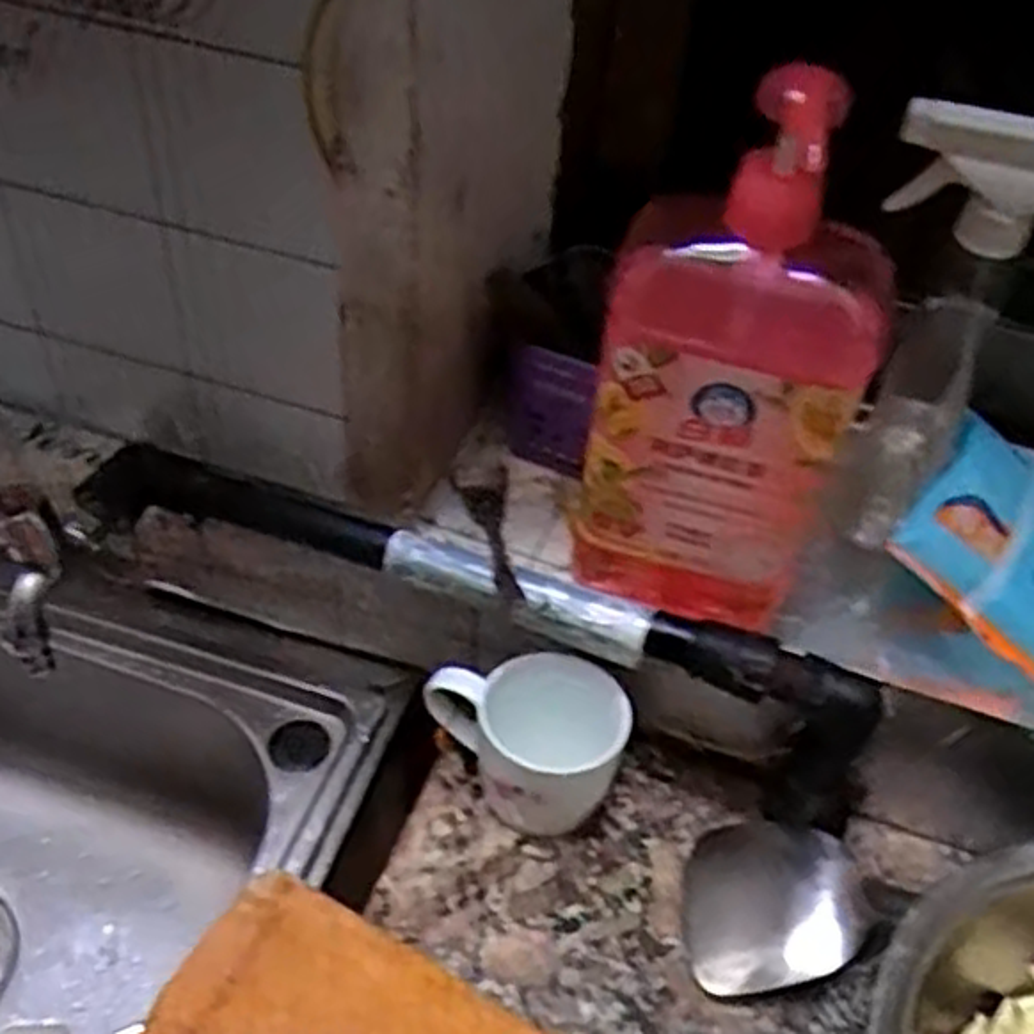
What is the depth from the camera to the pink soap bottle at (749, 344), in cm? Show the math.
Edge pixels: (831, 70), (650, 603)
Physical size across the line of sight ~ 26.2 cm
Size in pixels = sqrt((831 - 650)**2 + (603 - 70)**2) = 563 px
Focal length ~ 1090 px
Distance = focal length * physical size / size in pixels = 1090 * 26.2 / 563 = 50.7 cm
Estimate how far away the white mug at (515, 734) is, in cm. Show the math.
Edge pixels: (425, 709), (632, 709)
Physical size across the line of sight ~ 11.6 cm
Size in pixels = 632 - 425 = 207 px
Distance = focal length * physical size / size in pixels = 1090 * 11.6 / 207 = 61.1 cm
